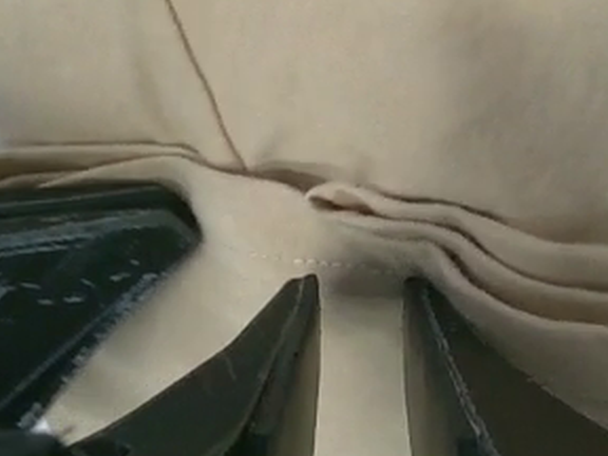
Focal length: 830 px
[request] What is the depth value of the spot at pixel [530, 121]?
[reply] I'd say 0.119 m.
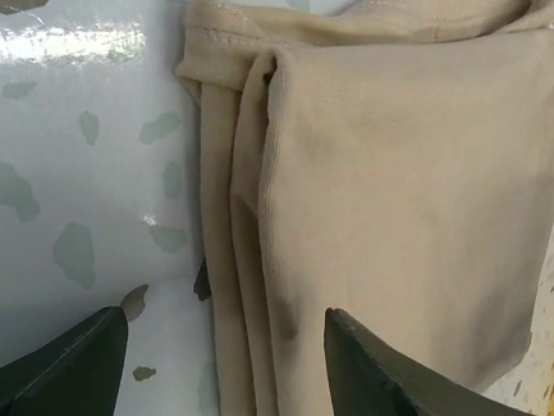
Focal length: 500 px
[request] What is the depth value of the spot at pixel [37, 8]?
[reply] I'd say 0.117 m.
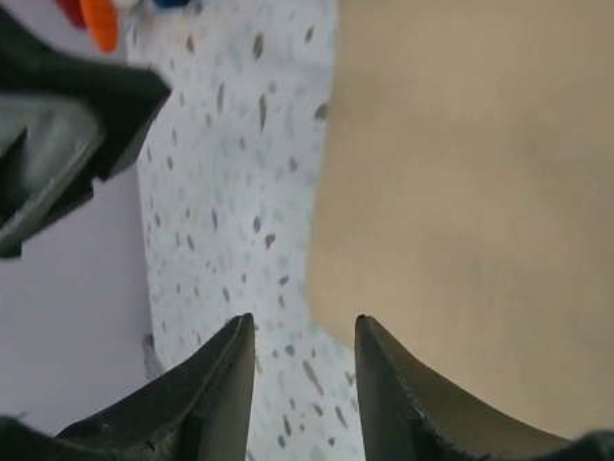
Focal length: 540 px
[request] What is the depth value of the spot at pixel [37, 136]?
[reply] I'd say 0.200 m.
